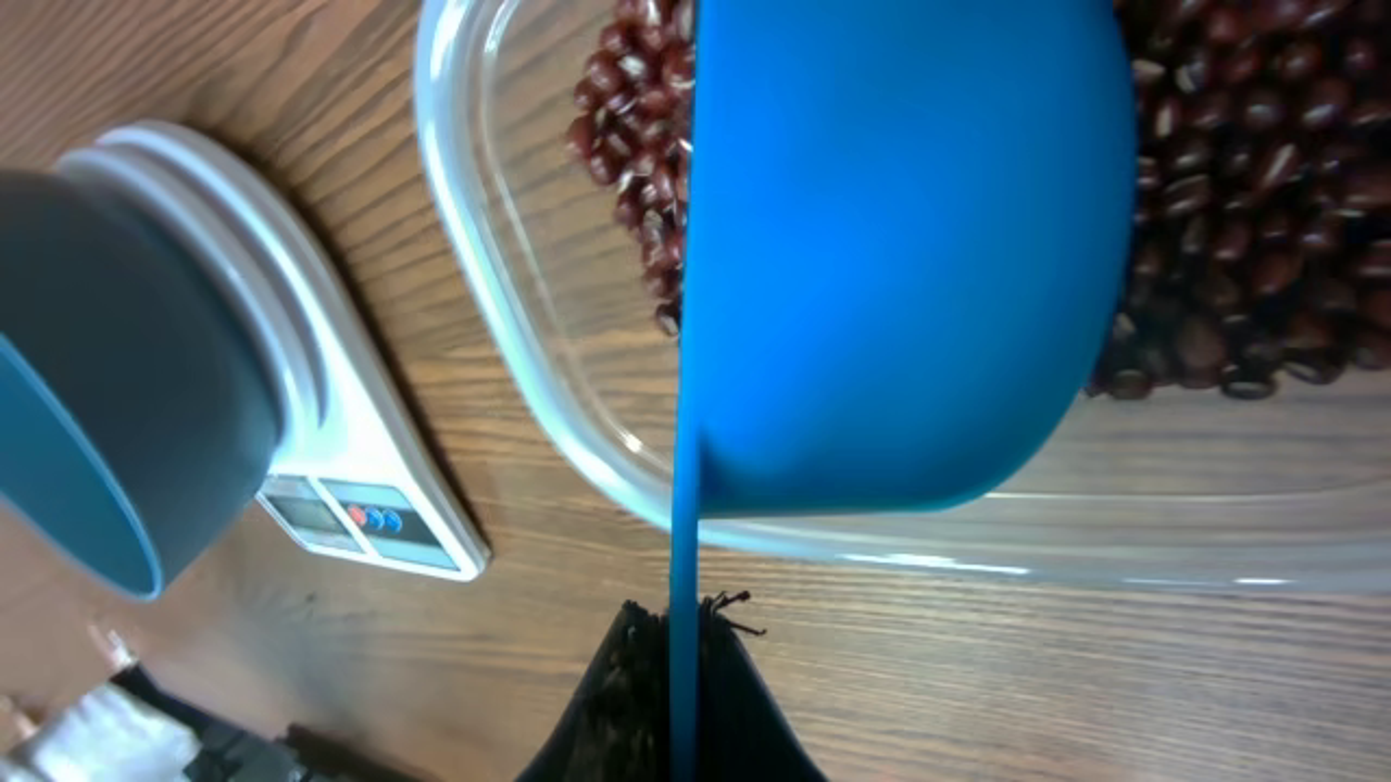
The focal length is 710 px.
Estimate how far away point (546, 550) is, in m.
0.308
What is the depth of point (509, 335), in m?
0.139
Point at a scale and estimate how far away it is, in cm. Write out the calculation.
Pixel: (359, 498)
Endpoints: (138, 124), (411, 573)
Apparent size = √((411 − 138)² + (573 − 124)²) = 525 px
Physical size ≈ 22.0 cm
Depth = focal length × physical size ÷ apparent size = 710 × 22.0 ÷ 525 = 29.8 cm
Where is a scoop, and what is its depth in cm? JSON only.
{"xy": [916, 140], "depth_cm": 8.9}
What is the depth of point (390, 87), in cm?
22.0
